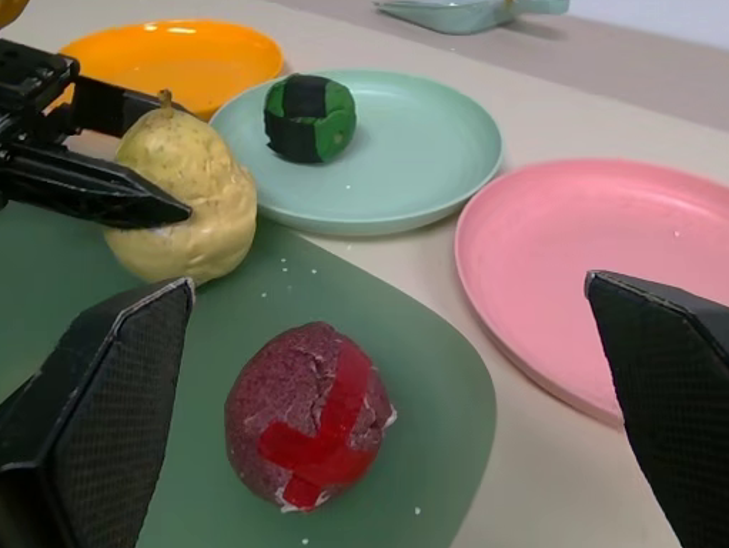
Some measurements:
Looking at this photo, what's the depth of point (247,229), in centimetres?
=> 26.1
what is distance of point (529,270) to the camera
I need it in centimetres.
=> 29.4
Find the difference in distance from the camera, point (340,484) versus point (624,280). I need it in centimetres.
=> 9.4
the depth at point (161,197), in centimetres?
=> 22.9
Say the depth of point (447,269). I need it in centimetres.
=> 29.8
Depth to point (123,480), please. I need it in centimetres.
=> 7.0
